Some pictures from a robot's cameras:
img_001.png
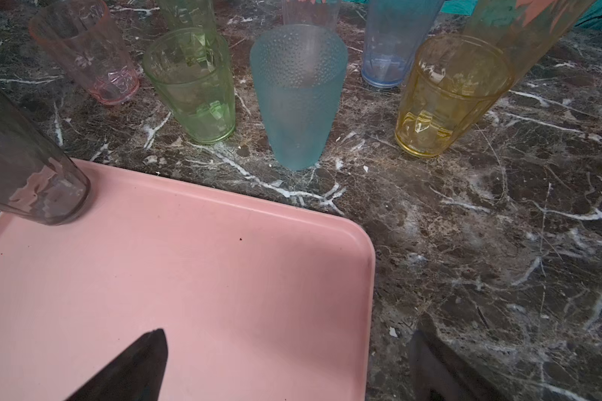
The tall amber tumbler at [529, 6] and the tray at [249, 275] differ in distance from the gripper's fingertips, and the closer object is the tray.
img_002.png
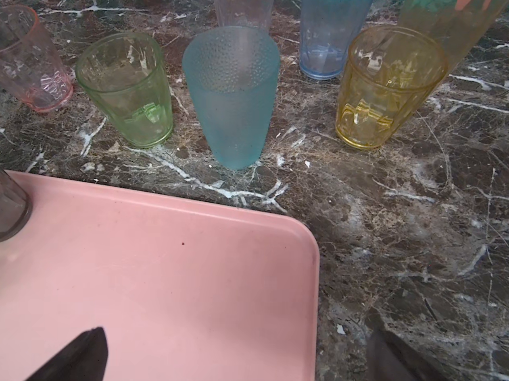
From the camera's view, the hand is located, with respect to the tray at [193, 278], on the right.
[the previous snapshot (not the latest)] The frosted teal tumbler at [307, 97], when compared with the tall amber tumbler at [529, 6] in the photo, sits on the left.
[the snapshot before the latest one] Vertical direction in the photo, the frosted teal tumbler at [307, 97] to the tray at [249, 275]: down.
